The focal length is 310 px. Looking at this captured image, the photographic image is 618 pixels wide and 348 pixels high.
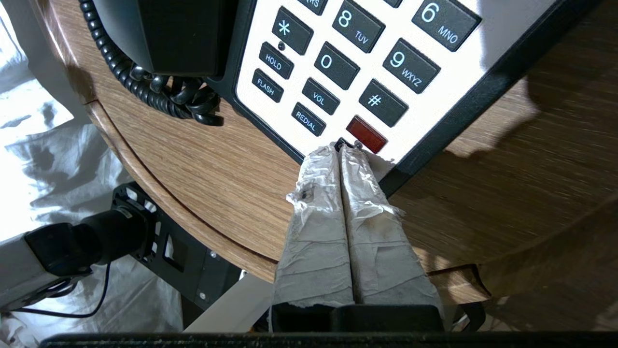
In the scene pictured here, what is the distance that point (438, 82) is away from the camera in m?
0.086

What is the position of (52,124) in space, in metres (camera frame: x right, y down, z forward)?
(-0.405, -0.078, 0.483)

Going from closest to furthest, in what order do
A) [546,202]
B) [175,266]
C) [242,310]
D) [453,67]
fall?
1. [453,67]
2. [546,202]
3. [242,310]
4. [175,266]

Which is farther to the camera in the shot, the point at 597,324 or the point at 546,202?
the point at 597,324

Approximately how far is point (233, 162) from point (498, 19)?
0.162 metres

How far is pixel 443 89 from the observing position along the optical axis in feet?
0.283

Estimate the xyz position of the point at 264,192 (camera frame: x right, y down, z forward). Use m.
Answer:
(-0.029, 0.011, 0.198)

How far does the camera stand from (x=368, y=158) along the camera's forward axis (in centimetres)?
11.3

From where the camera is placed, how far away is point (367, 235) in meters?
0.086

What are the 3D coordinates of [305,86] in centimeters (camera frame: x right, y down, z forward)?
(-0.2, -3.1, 11.1)

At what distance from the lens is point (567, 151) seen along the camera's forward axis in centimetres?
11.0

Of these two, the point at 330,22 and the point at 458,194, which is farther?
the point at 458,194

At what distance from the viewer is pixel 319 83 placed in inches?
4.20

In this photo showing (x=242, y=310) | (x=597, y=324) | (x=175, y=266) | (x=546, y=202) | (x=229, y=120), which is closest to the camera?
(x=546, y=202)

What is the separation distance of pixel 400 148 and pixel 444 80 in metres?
0.026

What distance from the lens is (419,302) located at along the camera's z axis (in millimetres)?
72

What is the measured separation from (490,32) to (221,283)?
0.509m

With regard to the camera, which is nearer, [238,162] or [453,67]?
[453,67]

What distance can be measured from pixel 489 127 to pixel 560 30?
51mm

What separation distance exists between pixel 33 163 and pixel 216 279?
37.9 cm

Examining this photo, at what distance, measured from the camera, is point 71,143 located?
1.867 ft

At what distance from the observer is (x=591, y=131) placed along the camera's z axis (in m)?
0.104

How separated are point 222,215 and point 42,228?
366mm
